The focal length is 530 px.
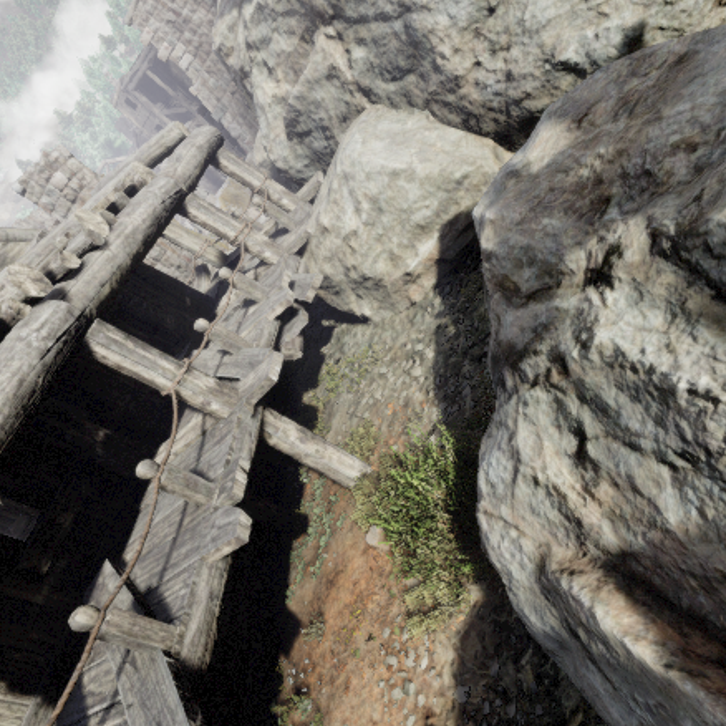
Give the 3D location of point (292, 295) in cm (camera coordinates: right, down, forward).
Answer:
(-105, -99, 826)

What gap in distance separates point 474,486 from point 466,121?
5595 millimetres

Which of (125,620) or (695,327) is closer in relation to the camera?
(695,327)

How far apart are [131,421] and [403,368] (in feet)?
14.2

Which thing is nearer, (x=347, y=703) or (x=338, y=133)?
(x=347, y=703)

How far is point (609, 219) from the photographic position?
101 inches

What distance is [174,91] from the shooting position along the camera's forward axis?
164 ft

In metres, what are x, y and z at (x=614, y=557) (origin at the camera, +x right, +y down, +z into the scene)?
(1.26, 0.97, 2.51)

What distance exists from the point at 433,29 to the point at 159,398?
22.8 ft

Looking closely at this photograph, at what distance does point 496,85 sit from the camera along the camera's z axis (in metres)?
7.47

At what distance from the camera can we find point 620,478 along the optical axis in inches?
93.3

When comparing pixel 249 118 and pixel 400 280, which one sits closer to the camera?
pixel 400 280

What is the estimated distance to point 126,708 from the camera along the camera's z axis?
159 inches

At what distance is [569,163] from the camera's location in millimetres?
2980

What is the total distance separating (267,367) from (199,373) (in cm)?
83

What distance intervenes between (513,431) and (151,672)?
342cm

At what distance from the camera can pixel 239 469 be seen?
17.7ft

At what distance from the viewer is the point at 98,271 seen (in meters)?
6.80

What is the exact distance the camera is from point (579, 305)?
2596mm

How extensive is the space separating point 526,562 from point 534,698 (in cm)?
177

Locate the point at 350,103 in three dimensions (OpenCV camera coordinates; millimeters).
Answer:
(-191, -4624, 10048)

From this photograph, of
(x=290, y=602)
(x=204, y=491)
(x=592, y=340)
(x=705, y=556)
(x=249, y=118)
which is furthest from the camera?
(x=249, y=118)

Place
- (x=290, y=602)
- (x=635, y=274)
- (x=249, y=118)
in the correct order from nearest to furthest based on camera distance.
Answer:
(x=635, y=274) < (x=290, y=602) < (x=249, y=118)
